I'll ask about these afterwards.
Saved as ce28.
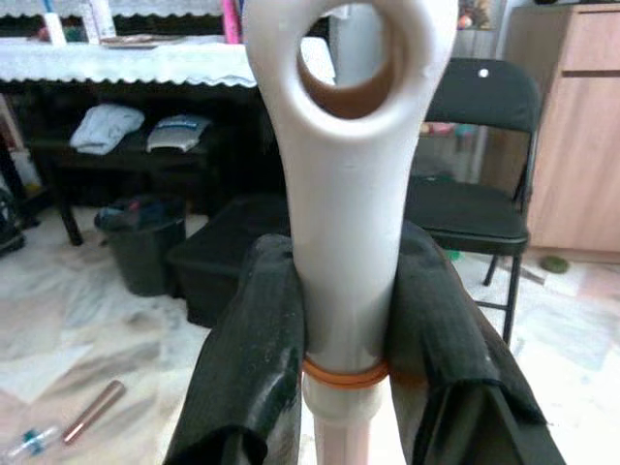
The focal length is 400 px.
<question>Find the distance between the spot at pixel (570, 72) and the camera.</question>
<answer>Approximately 1.114 m.</answer>
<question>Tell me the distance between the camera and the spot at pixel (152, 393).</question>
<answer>Approximately 0.978 m.</answer>
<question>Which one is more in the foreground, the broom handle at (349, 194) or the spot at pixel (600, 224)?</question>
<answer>The broom handle at (349, 194).</answer>
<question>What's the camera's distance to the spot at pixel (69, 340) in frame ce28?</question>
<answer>Approximately 1.129 m.</answer>
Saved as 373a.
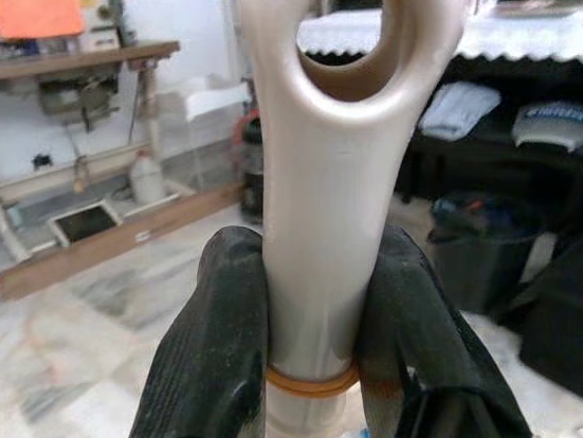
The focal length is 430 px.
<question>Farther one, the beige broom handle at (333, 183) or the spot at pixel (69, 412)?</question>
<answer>The spot at pixel (69, 412).</answer>
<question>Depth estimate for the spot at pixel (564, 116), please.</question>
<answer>Approximately 1.126 m.</answer>
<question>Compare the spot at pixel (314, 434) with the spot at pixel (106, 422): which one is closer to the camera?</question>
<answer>The spot at pixel (314, 434).</answer>
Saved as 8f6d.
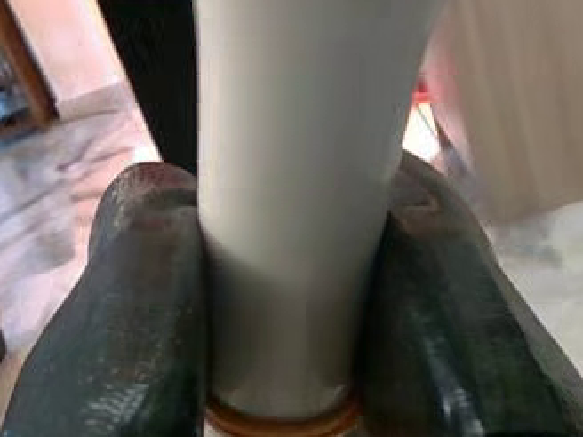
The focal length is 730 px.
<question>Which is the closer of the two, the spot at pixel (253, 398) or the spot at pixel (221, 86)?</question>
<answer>The spot at pixel (221, 86).</answer>
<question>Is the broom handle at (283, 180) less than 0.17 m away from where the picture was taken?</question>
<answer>Yep.</answer>
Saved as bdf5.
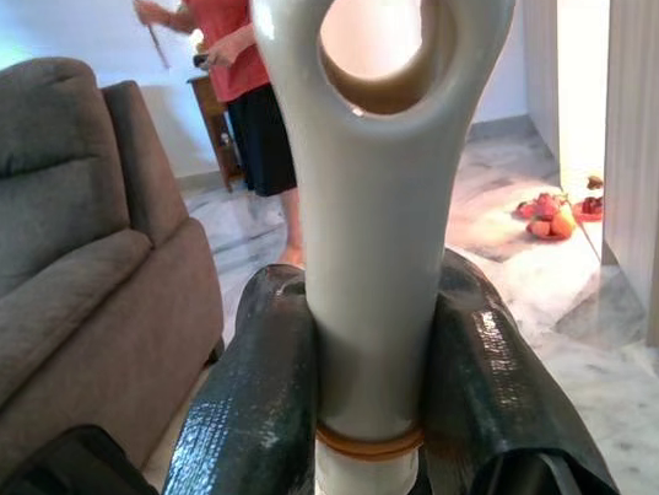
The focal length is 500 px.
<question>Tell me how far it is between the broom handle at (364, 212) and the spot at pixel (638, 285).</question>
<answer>Approximately 1.337 m.</answer>
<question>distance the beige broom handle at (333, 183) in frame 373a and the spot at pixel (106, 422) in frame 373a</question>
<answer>Approximately 1.098 m.</answer>
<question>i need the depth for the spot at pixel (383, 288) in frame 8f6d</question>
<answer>Approximately 0.079 m.</answer>
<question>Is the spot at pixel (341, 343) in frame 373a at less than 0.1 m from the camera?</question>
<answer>Yep.</answer>
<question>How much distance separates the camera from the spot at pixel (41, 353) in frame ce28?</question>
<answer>Approximately 1.092 m.</answer>
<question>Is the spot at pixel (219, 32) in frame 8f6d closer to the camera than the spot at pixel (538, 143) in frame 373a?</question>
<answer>Yep.</answer>
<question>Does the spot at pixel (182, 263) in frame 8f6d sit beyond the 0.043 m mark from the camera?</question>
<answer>Yep.</answer>
